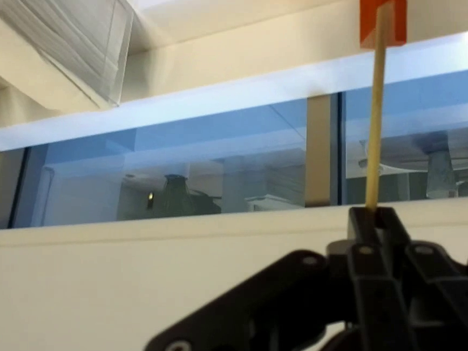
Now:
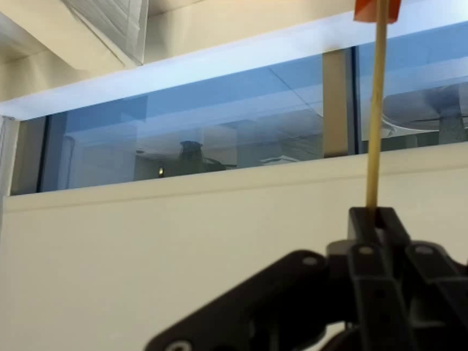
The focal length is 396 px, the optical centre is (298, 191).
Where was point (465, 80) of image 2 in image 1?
[455, 127]
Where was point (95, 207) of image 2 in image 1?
[67, 246]
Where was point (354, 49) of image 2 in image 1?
[340, 95]
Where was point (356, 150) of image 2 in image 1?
[339, 200]
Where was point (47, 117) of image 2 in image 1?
[26, 149]
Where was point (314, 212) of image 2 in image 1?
hidden
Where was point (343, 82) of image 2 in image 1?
[328, 127]
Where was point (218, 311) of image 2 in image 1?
on the gripper
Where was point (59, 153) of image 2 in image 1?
[36, 185]
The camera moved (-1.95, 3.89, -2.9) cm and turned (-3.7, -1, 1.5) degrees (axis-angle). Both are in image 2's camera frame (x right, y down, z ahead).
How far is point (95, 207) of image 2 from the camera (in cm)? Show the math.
Same point in image 1: (67, 246)
Lens distortion: small
With the camera's turn undone = (67, 246) rotated by (3.7, 1, -1.5) degrees = (79, 226)
Shift in y = 226 - 207 = 19 px
Pixels from centre = 226 - 191 = 35 px
Depth = (focal length × move down - pixels from centre × move ahead) / shift = (396 × 3.89 - 35 × (-2.9)) / 19 = (1540.44 - (-101.5)) / 19 = 1641.94 / 19 = 86.4 cm
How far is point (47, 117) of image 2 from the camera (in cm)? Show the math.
Same point in image 1: (26, 149)
Lens distortion: small
With the camera's turn undone = (26, 149) rotated by (3.7, 1, -1.5) degrees = (33, 131)
Shift in x = 33 - 47 = -14 px
Pixels from centre = 33 - 298 = -265 px
Depth = (focal length × move right - pixels from centre × move ahead) / shift = (396 × (-1.95) - (-265) × (-2.9)) / (-14) = (-772.2 - 768.5) / (-14) = -1540.7 / (-14) = 110.0 cm
